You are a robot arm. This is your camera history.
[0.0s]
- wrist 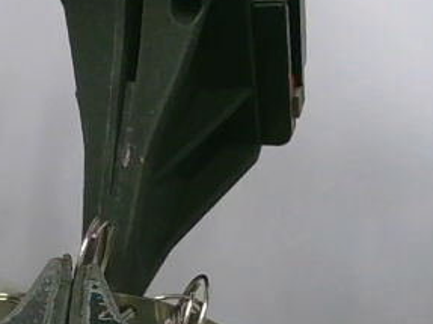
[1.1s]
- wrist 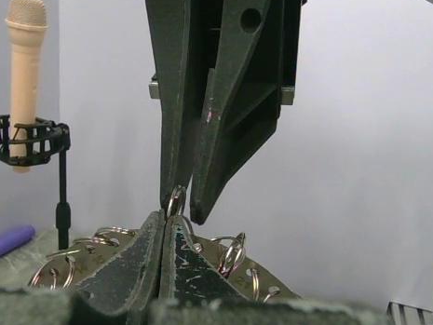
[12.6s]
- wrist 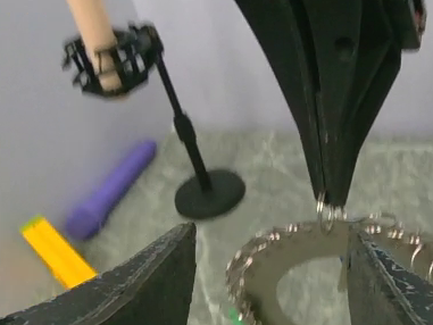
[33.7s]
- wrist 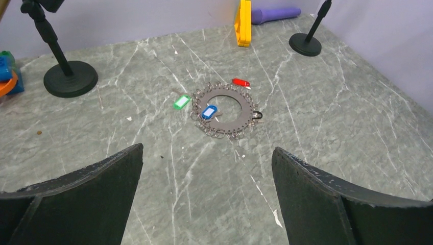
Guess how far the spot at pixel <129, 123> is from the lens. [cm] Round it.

47 centimeters

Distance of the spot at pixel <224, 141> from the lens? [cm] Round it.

48 centimeters

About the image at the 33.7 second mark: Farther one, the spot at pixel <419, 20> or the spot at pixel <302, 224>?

the spot at pixel <419, 20>

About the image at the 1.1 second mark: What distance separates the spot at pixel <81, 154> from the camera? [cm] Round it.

86 centimeters

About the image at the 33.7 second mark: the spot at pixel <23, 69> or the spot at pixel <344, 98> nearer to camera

the spot at pixel <23, 69>

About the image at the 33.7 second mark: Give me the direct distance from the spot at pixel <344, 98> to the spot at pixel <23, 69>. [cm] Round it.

83 centimeters

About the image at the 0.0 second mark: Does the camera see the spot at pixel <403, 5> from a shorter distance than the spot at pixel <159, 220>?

no

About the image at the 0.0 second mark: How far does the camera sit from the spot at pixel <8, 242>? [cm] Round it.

87 centimeters

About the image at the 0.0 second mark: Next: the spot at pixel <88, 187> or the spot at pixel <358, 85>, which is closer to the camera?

the spot at pixel <88, 187>

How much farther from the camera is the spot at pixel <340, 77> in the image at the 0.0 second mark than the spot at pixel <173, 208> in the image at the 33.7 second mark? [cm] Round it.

32 centimeters

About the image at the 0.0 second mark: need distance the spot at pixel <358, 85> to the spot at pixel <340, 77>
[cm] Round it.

2 centimeters

